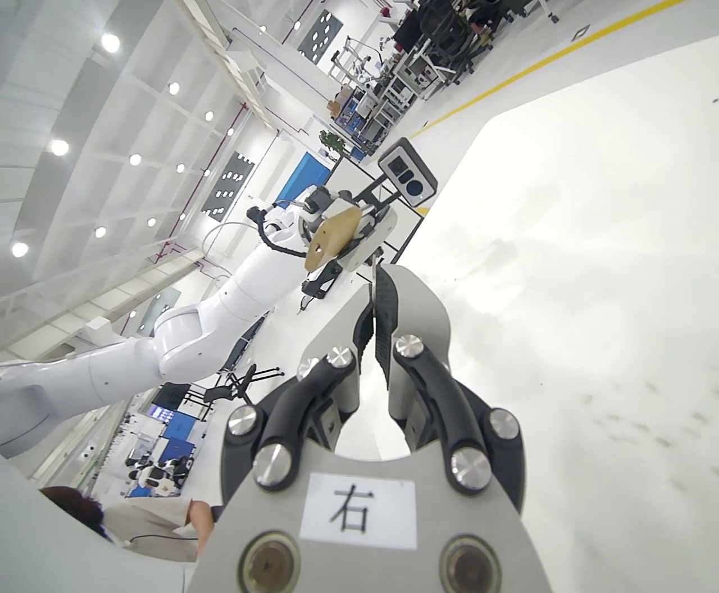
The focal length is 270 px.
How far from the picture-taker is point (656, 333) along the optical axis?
177mm

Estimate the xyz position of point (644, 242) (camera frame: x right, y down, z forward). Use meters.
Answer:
(0.225, -0.037, 0.212)

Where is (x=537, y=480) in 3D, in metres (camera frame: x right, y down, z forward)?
(0.126, 0.145, 0.195)

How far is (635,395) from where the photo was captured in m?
0.170

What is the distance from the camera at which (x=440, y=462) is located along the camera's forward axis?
0.224 ft

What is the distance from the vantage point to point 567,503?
0.172m

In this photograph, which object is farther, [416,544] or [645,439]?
[645,439]

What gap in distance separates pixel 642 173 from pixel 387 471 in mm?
343

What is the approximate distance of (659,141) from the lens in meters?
0.241

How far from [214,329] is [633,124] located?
633 mm

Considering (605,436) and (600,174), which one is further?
(600,174)

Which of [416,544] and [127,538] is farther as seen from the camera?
[127,538]

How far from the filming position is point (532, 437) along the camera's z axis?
213mm

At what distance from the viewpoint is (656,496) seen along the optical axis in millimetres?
135

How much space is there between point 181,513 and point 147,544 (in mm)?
158

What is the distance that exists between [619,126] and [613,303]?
231 mm

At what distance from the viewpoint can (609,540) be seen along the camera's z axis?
0.142 meters
